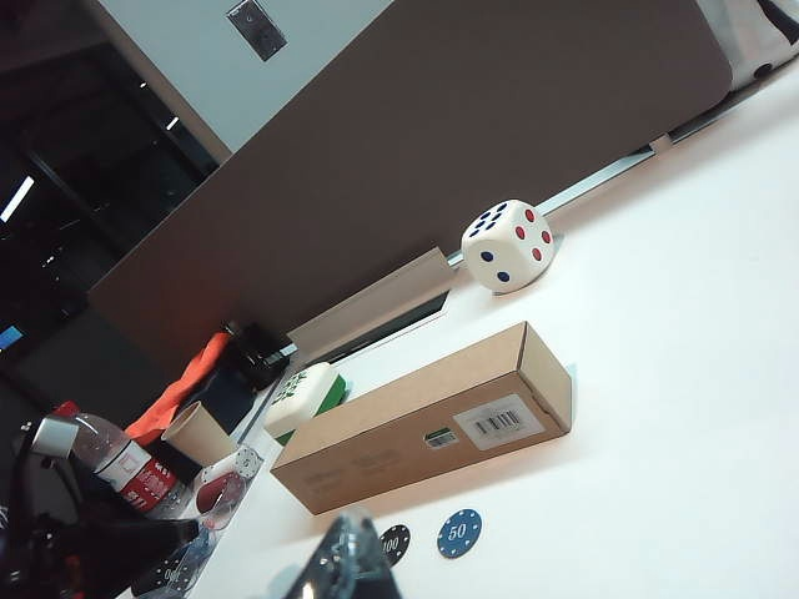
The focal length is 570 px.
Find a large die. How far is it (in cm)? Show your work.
Location: (509, 245)
Edges: (469, 273), (546, 221)
Size in the image = sqrt((546 - 469)^2 + (273 - 221)^2) = 93 px
Real size: about 10.9 cm
Distance from the camera = focal length * real size / size in the image = 570 * 10.9 / 93 = 66.8 cm
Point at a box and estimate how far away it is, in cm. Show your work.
Location: (425, 417)
Edges: (400, 378), (443, 473)
Size in the image = sqrt((443 - 400)^2 + (473 - 378)^2) = 104 px
Real size: about 9.0 cm
Distance from the camera = focal length * real size / size in the image = 570 * 9.0 / 104 = 49.3 cm
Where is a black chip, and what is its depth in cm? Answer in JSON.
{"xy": [396, 543], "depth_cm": 45.0}
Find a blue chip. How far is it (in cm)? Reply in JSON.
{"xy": [460, 533], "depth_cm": 41.1}
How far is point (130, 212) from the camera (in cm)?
394.0
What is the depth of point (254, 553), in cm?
59.4
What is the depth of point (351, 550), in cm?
9.4
